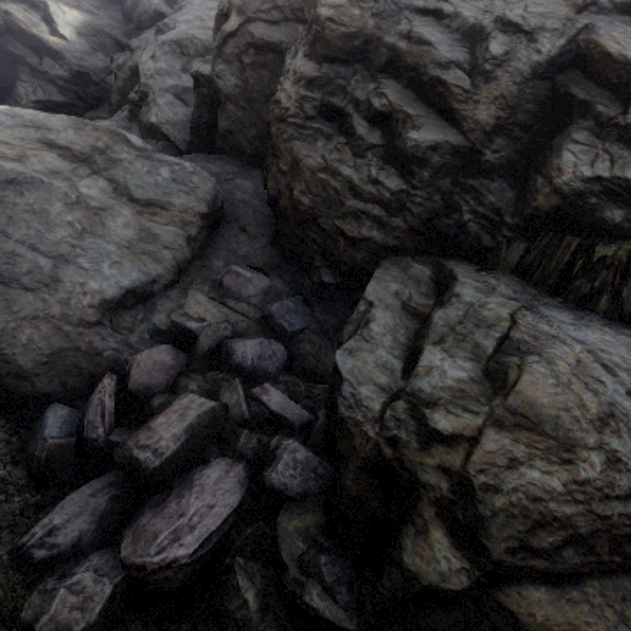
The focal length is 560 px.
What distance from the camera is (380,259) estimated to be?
21.1 ft

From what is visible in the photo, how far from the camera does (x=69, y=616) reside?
389 centimetres

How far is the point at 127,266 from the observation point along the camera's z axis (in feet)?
22.8

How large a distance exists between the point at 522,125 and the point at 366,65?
2026 mm

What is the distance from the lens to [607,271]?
17.2ft

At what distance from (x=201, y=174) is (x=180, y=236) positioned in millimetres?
1054

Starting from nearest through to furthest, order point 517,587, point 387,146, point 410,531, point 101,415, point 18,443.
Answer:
point 517,587 < point 410,531 < point 101,415 < point 18,443 < point 387,146

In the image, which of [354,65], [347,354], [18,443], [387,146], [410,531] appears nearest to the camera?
[410,531]

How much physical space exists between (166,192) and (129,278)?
4.71 ft

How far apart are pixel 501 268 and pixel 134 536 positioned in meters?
4.33

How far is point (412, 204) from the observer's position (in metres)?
6.24

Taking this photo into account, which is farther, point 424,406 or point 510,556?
point 424,406

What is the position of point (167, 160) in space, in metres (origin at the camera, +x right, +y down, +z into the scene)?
(-2.04, -2.06, 7.83)

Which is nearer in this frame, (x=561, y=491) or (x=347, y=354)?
(x=561, y=491)

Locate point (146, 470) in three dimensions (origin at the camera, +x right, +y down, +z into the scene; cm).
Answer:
(-149, 137, 473)

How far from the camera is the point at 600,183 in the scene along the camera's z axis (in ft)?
17.2

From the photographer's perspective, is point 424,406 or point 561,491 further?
point 424,406

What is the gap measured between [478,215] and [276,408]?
2.91m

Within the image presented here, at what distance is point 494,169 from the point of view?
608 cm

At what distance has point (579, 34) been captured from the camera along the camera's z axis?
5766 millimetres

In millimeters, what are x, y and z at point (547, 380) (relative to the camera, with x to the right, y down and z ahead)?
(1610, 478, 4023)

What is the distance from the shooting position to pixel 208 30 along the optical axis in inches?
499

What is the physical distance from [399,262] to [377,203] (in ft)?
2.31
